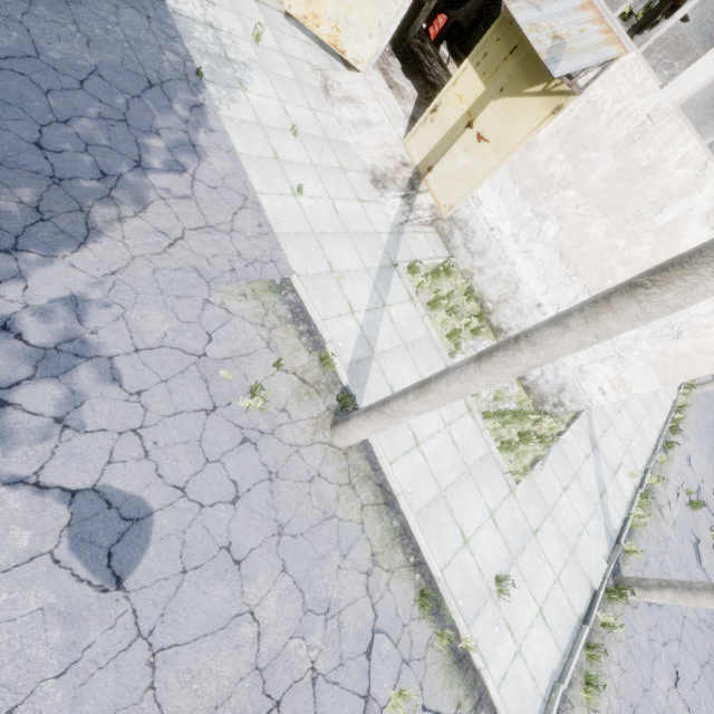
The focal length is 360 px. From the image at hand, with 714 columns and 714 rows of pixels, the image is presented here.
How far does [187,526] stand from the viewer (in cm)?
443

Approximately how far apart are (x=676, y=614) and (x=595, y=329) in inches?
486

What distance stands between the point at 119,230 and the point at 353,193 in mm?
5670

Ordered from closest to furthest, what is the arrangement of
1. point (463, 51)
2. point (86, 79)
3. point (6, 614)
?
point (6, 614)
point (86, 79)
point (463, 51)

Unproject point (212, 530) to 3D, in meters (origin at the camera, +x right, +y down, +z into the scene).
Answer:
(-1.84, 2.22, 4.56)

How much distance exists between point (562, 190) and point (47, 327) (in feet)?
33.2

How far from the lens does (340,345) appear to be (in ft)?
22.9

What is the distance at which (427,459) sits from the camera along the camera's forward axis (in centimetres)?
708

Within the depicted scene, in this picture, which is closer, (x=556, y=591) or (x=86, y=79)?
(x=86, y=79)

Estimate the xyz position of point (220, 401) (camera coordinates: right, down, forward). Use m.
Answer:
(-1.99, 0.64, 5.19)

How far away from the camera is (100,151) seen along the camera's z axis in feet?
18.9

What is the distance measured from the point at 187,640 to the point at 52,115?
7.66 m

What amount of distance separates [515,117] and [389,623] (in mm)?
10862

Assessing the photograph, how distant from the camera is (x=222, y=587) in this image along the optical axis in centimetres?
438

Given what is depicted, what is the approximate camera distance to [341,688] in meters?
4.67

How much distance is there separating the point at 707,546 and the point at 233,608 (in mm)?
17053

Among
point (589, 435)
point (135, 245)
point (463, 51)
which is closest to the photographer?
point (135, 245)

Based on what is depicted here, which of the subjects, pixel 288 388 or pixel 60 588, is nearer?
pixel 60 588

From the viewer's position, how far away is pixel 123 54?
6.82 meters

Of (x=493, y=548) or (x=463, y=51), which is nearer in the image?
(x=493, y=548)

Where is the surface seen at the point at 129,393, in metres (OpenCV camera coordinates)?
(-2.96, 0.47, 4.65)

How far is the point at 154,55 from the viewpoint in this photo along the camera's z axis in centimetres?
726

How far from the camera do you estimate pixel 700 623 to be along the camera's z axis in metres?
10.5
